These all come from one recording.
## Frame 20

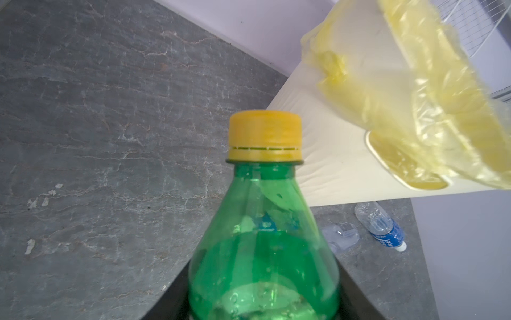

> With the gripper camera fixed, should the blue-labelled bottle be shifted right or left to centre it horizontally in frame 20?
Left.
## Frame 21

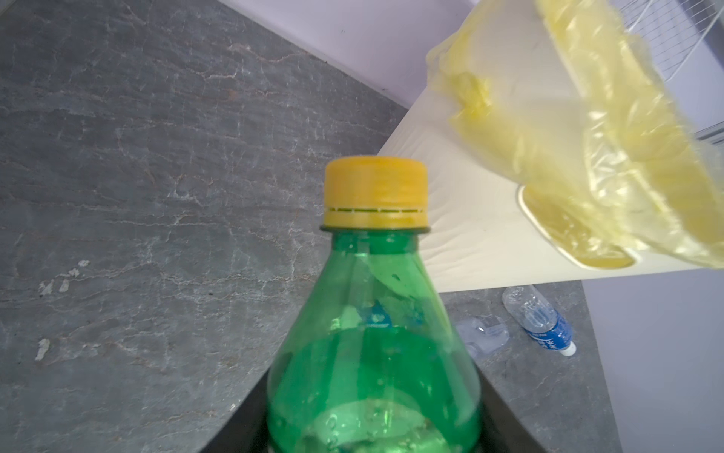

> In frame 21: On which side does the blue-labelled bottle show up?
Right.
